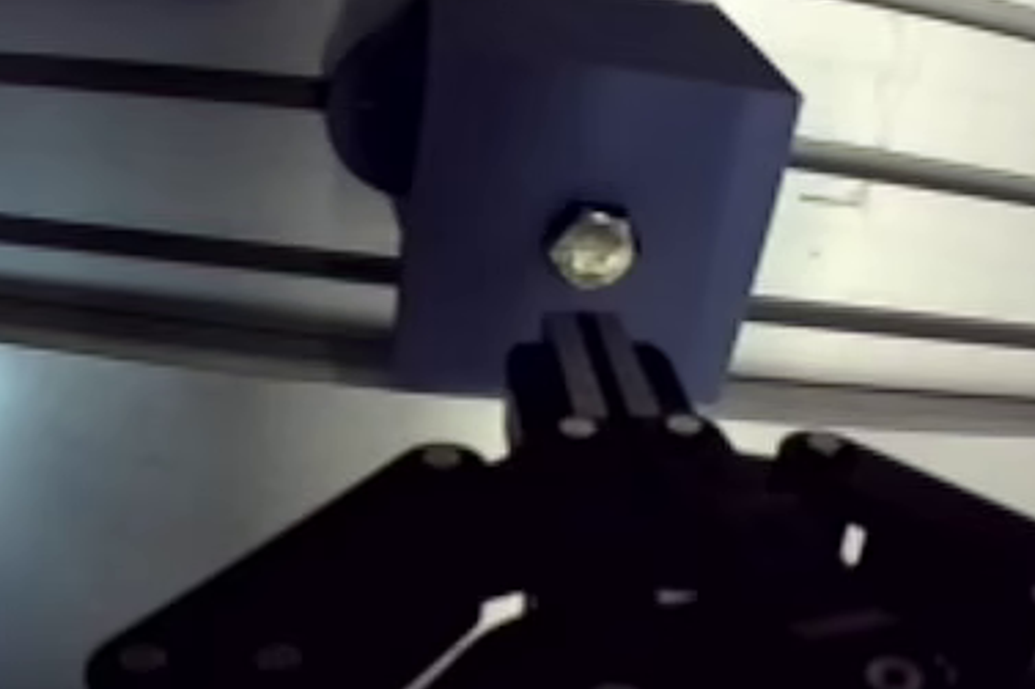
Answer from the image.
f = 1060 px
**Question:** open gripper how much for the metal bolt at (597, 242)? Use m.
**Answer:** Probably around 0.017 m.

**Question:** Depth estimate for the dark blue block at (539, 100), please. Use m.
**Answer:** It's 0.196 m away.

